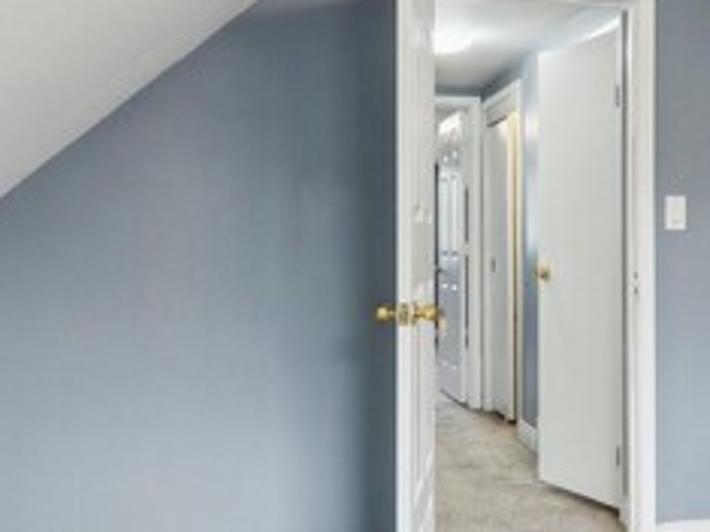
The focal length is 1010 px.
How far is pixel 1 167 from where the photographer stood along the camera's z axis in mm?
2863

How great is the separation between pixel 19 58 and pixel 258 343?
1.28 metres

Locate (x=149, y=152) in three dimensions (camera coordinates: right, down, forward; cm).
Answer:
(-59, -34, 318)

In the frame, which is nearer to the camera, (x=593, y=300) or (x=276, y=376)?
(x=276, y=376)

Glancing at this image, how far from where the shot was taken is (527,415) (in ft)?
17.9

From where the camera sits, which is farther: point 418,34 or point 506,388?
point 506,388

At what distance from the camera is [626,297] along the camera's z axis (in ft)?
11.3

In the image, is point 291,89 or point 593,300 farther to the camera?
point 593,300

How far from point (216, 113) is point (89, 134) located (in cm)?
36

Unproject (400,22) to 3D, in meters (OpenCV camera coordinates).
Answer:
(0.12, -0.60, 2.51)

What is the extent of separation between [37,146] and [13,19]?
990mm

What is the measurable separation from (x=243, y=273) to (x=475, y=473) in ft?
6.42

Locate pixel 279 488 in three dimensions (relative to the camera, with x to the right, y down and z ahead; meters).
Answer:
(-0.22, 0.68, 3.22)

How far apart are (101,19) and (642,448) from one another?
7.03ft

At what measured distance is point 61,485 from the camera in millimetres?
3165

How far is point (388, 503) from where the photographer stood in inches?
127

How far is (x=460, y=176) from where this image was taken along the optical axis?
7170 mm

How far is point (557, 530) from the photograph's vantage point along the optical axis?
368 cm

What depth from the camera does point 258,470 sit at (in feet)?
10.6

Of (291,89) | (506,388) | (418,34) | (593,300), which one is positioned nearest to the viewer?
(418,34)

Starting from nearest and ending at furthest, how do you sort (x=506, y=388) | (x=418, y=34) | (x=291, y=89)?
1. (x=418, y=34)
2. (x=291, y=89)
3. (x=506, y=388)

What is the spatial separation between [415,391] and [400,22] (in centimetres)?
94

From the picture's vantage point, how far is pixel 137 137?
3.18 m
